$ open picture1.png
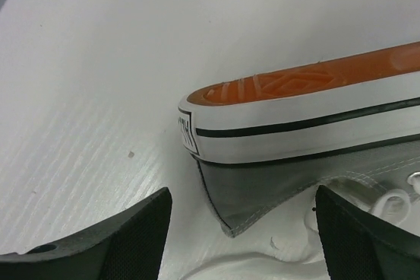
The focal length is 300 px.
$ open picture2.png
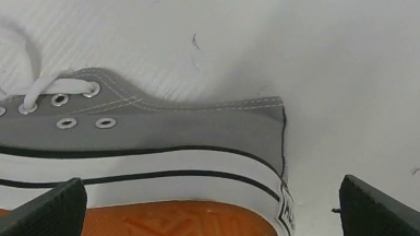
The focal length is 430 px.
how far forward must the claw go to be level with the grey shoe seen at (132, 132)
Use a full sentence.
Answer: Depth-wise, along the approach, the grey shoe seen at (132, 132) lies in front of the fingers by 0.036 m.
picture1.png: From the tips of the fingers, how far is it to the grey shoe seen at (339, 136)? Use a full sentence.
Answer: The distance from the fingertips to the grey shoe seen at (339, 136) is 0.061 m.
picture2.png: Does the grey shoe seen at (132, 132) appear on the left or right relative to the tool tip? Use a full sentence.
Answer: The grey shoe seen at (132, 132) lies to the gripper's left.
